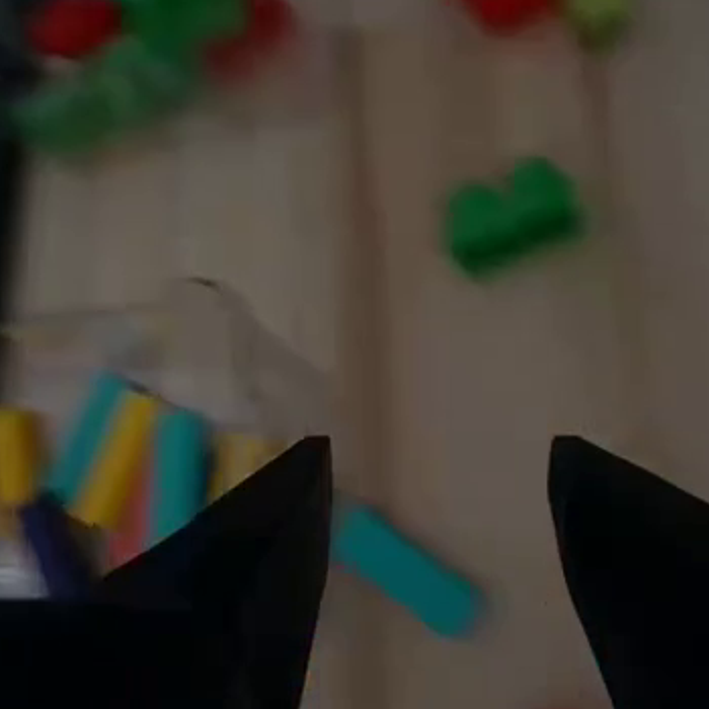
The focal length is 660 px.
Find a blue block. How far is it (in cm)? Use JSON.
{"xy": [373, 552], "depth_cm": 30.8}
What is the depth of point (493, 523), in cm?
30.7
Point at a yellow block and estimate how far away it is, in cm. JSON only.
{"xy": [98, 509], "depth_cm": 35.7}
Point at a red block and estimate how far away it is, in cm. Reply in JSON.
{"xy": [75, 19], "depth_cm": 42.1}
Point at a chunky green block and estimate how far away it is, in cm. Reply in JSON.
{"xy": [521, 217], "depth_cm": 30.6}
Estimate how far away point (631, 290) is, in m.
0.311
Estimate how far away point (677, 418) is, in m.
0.292
